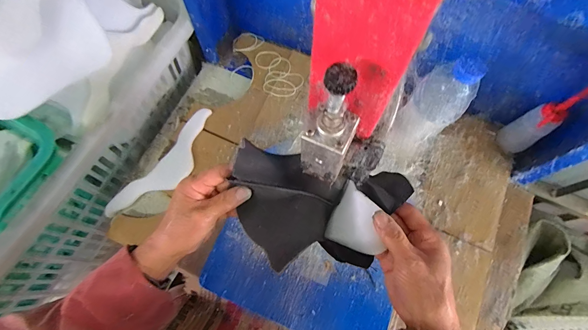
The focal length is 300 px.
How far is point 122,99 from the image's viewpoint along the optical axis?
48.7 cm

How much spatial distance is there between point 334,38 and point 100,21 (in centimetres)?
47.2

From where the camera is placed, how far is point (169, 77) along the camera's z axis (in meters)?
0.602

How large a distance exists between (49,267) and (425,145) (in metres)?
0.718

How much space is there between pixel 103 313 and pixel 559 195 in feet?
3.084

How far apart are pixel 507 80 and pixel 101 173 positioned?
2.357 ft

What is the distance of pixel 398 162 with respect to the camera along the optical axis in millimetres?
550

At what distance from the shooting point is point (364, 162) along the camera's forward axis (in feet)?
0.802

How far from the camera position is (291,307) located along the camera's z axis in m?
0.464

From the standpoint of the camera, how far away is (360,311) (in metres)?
0.461

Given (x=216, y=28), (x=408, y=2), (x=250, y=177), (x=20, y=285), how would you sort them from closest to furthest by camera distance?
(x=408, y=2) → (x=250, y=177) → (x=20, y=285) → (x=216, y=28)

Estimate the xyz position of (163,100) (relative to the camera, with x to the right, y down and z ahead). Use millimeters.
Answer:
(-273, -134, 620)

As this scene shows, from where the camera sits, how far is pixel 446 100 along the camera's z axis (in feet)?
1.487

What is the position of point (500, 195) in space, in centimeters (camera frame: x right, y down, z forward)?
(36.8, 5.5, 53.0)

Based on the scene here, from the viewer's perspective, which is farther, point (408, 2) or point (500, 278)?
point (500, 278)

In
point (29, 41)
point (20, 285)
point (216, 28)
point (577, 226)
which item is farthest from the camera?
point (577, 226)

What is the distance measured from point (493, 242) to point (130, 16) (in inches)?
28.70

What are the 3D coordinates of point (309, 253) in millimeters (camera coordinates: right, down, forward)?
(25, 146, 491)

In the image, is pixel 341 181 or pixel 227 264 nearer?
pixel 341 181

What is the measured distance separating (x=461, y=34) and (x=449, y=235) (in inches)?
12.85

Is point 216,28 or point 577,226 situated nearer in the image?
point 216,28

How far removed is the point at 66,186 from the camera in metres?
0.430

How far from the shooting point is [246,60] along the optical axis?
2.092 feet
